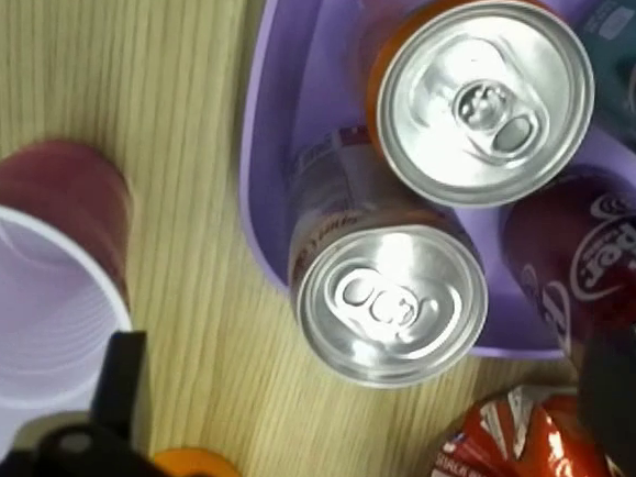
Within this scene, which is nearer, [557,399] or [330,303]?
[330,303]

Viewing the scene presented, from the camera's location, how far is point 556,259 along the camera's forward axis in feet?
0.928

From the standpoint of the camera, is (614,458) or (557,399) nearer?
(614,458)

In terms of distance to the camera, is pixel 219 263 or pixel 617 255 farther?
pixel 219 263

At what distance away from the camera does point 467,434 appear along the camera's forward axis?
379mm

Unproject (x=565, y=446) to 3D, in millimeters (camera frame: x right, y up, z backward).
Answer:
(92, -79, -316)

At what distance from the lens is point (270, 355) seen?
1.197ft

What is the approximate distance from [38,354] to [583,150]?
0.222m

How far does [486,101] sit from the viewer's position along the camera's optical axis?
214mm

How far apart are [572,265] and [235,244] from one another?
0.445 feet

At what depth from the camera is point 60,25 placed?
303mm

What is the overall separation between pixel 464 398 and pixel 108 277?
221 mm

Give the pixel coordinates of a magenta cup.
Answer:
[87, 201]

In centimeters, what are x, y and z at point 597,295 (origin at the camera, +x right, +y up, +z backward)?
(8.2, -1.7, -25.4)

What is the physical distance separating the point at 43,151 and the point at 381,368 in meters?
0.150

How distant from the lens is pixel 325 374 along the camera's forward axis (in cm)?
37.0

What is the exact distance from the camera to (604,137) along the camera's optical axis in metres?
0.332

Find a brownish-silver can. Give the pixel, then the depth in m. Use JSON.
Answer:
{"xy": [390, 303], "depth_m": 0.230}

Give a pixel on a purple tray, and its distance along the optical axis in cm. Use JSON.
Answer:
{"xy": [263, 135], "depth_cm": 30.5}

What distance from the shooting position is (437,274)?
0.229 m
